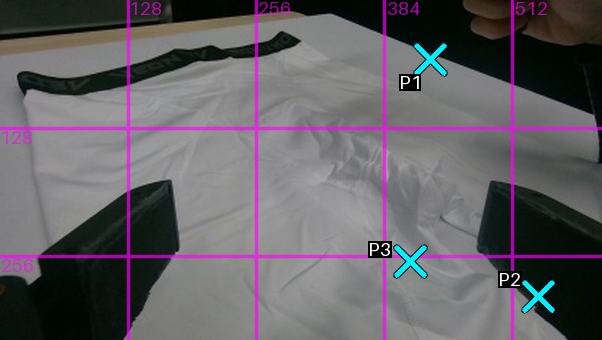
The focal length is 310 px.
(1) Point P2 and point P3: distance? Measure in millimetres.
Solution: 128 millimetres
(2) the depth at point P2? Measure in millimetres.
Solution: 66 millimetres
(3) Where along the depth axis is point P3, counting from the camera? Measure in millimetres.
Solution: 190 millimetres
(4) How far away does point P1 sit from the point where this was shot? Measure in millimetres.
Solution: 521 millimetres
